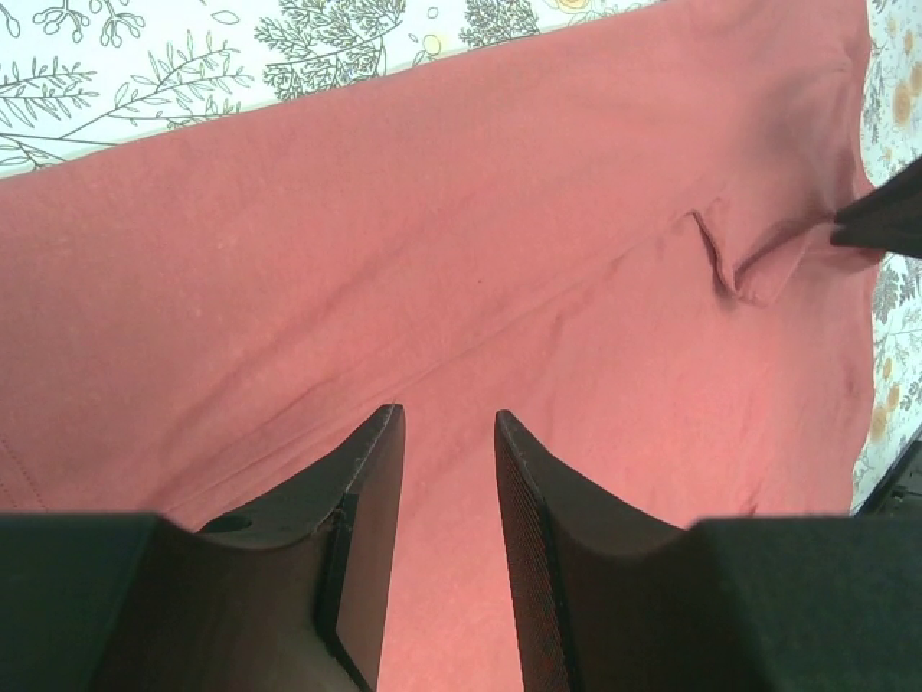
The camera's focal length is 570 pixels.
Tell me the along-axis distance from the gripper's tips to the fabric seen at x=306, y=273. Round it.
9cm
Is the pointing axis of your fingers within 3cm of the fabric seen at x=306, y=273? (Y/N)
N
